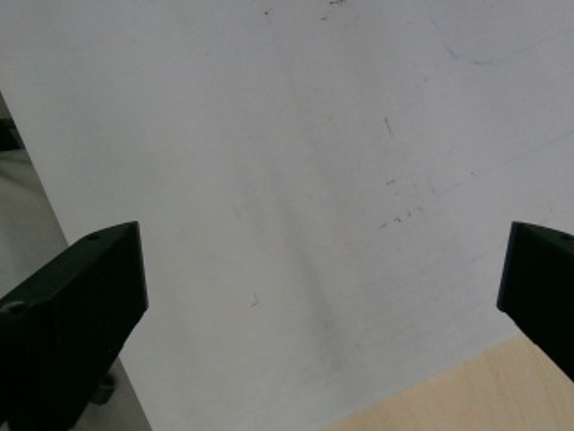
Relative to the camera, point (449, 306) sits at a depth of 0.286 m.
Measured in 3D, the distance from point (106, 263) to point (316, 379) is 0.236 m.
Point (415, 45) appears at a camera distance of 0.283 m.
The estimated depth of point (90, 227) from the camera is 0.265 m.
